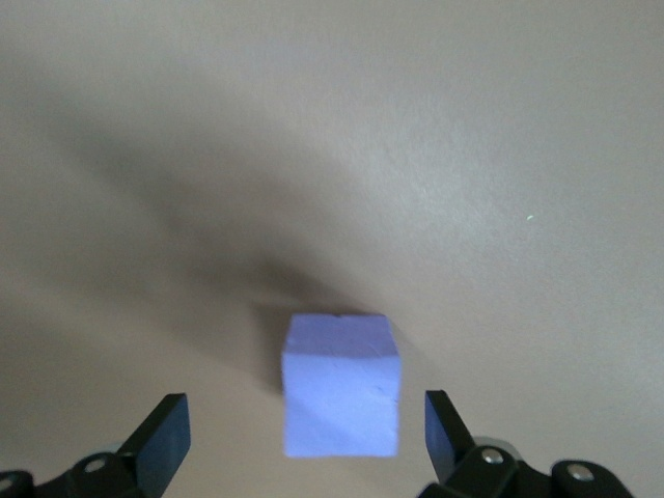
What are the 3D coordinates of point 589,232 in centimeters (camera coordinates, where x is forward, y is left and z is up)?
(24.3, -15.6, 1.1)

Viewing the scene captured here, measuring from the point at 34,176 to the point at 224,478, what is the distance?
0.752 feet

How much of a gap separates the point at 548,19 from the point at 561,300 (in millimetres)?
164

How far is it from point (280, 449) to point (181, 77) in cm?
24.3

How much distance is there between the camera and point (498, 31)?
221mm

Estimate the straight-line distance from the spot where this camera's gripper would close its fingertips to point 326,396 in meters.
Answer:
0.04

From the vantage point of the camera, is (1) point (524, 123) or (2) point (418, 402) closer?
(1) point (524, 123)

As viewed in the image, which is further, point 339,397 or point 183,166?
point 183,166

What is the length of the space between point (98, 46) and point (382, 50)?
15.8 cm

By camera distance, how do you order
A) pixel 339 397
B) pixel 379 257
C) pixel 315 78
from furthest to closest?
1. pixel 379 257
2. pixel 315 78
3. pixel 339 397

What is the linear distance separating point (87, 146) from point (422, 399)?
259 mm

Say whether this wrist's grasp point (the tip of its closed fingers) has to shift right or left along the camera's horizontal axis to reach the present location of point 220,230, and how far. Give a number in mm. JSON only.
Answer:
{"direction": "left", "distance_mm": 58}

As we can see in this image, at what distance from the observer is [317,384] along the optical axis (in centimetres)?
20.1

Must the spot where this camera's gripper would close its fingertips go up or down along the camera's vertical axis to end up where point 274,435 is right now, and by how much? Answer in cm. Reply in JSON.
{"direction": "down", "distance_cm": 6.5}

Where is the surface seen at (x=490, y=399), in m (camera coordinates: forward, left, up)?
(0.265, -0.103, -0.099)

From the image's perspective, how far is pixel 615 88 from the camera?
227 millimetres

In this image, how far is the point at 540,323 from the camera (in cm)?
25.4

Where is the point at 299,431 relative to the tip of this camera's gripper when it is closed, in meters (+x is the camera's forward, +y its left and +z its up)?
(0.042, 0.007, -0.033)

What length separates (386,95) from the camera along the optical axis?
22.7 cm

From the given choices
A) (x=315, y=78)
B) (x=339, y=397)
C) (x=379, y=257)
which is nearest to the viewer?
(x=339, y=397)

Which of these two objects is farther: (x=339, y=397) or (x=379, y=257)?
(x=379, y=257)

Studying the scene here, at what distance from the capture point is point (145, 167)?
0.769 feet

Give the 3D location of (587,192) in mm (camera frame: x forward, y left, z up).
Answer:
(238, -151, 35)

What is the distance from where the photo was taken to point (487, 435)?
27.0 centimetres

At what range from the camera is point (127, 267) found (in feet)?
0.81

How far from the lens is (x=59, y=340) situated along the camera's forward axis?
0.837ft
